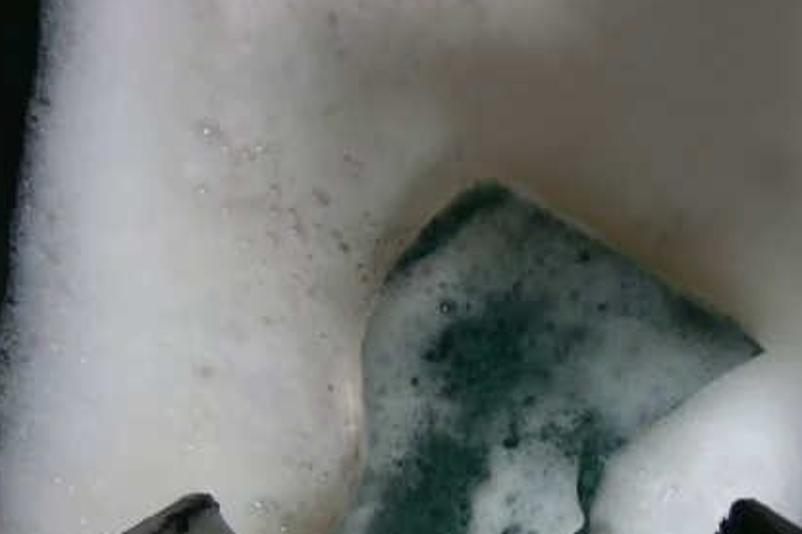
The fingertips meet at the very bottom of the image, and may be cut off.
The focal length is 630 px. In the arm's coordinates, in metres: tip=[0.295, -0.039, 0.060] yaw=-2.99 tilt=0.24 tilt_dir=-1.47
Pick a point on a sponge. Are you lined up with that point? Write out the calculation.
Sponge: at (506, 425)
Where the gripper would land: (464, 415)
Gap right in the picture ≈ 0.010 m
Gap up in the picture ≈ -0.002 m
Picture right, in the arm's axes = (cos(yaw), sin(yaw)) = (cos(-2.99), sin(-2.99)) = (-0.989, -0.151)
Picture up, in the arm's axes = (-sin(yaw), cos(yaw)) = (0.151, -0.989)
Move = gap right × picture right + gap up × picture up = 0.010 × (-0.989, -0.151) + (-0.002) × (0.151, -0.989) = (-0.010, 0.000) m
Goal = tip + move = (0.295, -0.039) + (-0.010, 0.000) = (0.285, -0.039) m
Distance to move = √((-0.010)² + 0.000²) = 0.010 m
Lined up (within 0.02 m)? 0.010 < 0.02, so yes
